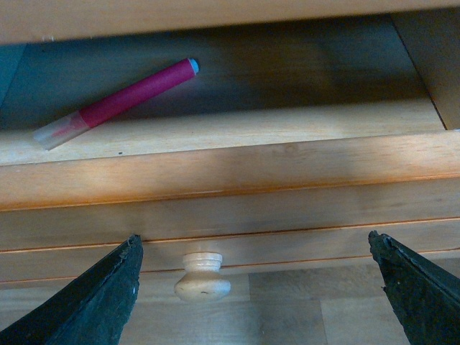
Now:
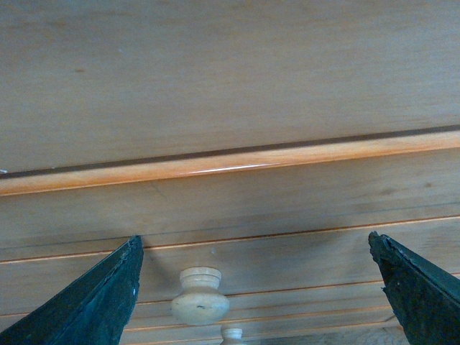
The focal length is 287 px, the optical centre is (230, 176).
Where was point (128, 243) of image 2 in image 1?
on the gripper
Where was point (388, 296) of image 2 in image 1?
on the gripper
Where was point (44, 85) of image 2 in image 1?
out of view
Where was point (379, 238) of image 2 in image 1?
on the gripper
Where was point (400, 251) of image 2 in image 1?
on the gripper
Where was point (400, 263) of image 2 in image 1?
on the gripper
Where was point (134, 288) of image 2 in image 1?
on the gripper
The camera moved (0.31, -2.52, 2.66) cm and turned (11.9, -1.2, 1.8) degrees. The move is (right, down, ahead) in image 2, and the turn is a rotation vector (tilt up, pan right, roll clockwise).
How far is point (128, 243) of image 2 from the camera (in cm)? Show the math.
In image 1: it moves with the camera, so can't triangulate
Depth by eye ≈ 8.3 cm
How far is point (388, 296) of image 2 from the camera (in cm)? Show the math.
In image 1: it moves with the camera, so can't triangulate
Depth by eye ≈ 9.1 cm
